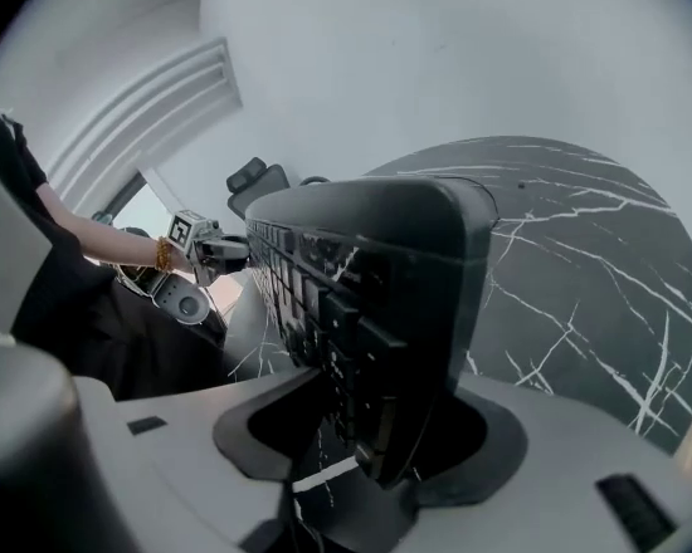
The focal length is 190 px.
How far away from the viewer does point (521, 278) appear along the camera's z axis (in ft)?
0.405

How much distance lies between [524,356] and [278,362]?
22.9 centimetres

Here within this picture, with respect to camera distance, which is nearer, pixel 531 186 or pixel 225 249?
pixel 531 186

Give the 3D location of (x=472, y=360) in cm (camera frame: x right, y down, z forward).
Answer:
(8.7, 5.9, 10.9)

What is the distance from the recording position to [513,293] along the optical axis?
0.120 m

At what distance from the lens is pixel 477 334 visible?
0.388ft

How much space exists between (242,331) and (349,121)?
93.8 cm

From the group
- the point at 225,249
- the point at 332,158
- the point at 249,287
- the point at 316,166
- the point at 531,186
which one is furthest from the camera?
the point at 316,166

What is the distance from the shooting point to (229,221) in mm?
1566

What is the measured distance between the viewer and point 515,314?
0.110m

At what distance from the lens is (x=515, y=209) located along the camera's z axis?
175mm

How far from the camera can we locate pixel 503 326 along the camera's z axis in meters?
0.110

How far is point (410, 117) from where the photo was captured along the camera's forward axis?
0.555 meters

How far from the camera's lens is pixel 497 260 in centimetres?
14.8

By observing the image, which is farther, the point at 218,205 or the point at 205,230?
the point at 218,205

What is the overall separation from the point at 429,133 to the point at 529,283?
717 mm

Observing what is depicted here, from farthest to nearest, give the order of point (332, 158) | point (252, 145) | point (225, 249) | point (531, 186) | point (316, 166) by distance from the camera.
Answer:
1. point (252, 145)
2. point (316, 166)
3. point (332, 158)
4. point (225, 249)
5. point (531, 186)

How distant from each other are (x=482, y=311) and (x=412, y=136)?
0.769 m

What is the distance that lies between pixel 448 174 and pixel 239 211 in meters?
1.577

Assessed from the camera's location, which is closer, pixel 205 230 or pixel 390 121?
pixel 205 230

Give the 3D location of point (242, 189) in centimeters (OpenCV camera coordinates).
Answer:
(-86.8, -71.7, 140.4)

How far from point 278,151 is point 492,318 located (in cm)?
189.6

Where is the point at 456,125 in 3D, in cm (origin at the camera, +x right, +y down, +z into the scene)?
(35.9, -51.4, 47.2)
